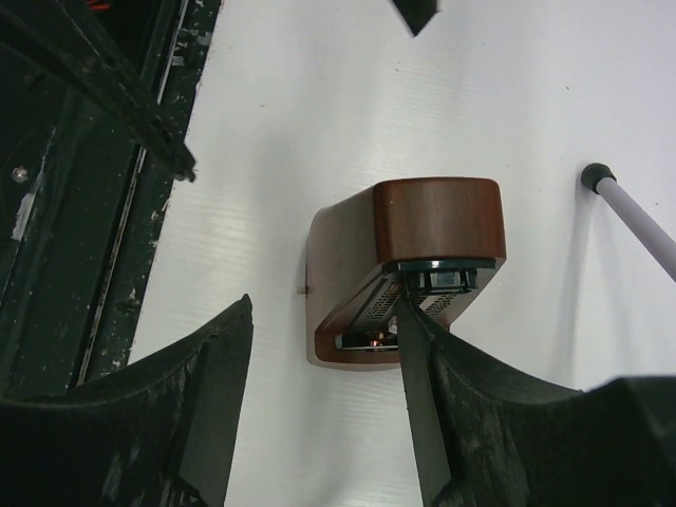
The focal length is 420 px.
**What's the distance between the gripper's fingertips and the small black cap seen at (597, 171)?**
11.0 inches

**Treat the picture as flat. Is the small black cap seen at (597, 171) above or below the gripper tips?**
above

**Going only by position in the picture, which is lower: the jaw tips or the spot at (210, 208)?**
the jaw tips

